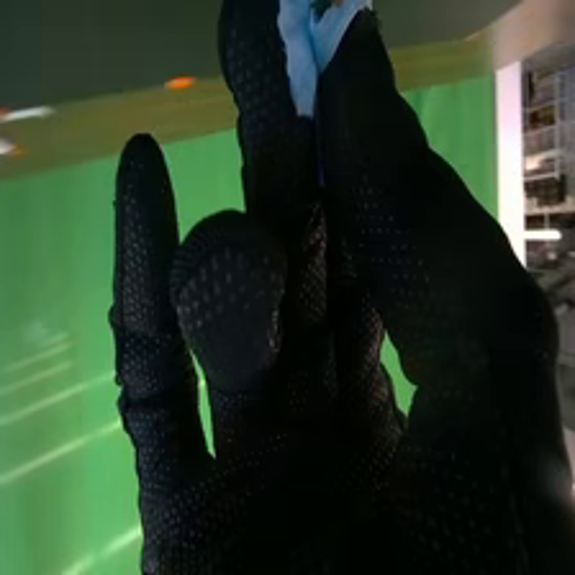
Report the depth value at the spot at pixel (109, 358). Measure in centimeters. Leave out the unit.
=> 44.5
